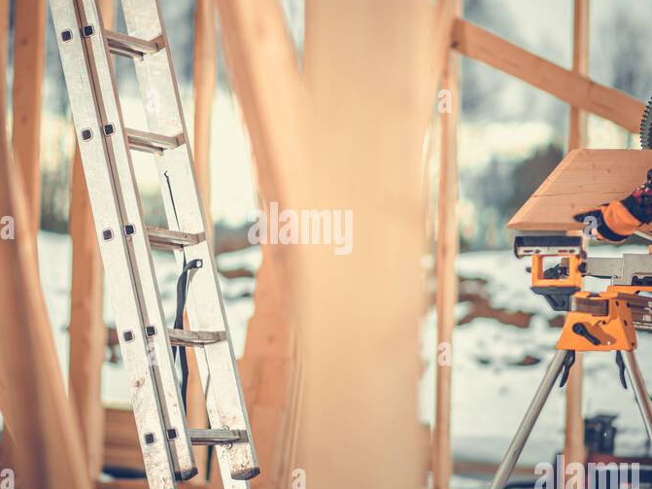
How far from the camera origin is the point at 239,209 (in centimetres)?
1261

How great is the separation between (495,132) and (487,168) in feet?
1.53

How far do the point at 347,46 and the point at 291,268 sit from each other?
575 mm

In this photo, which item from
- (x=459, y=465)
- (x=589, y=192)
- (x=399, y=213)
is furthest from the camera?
(x=459, y=465)

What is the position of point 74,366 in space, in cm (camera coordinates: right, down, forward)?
(-158, 76, 915)

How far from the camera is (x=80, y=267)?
30.2 ft

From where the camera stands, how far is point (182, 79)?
1217 cm

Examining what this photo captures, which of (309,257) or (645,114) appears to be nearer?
(309,257)

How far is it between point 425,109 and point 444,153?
644 cm

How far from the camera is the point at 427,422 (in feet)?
32.9

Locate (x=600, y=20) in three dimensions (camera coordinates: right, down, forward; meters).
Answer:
(1.89, -1.54, 10.21)

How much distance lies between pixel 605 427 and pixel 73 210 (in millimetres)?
3577

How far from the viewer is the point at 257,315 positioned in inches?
334

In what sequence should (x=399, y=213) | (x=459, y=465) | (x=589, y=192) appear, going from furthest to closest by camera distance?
(x=459, y=465), (x=589, y=192), (x=399, y=213)

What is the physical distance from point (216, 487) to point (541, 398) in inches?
173

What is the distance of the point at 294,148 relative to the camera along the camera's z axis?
302 cm

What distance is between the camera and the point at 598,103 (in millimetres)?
8594

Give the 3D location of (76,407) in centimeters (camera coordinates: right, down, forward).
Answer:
(-155, 101, 906)

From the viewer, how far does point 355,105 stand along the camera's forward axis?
2.70 m

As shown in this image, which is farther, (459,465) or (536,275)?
(459,465)

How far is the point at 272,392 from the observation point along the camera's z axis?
27.6 ft

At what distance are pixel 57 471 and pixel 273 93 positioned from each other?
1.00m

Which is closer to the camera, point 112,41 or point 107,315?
point 112,41
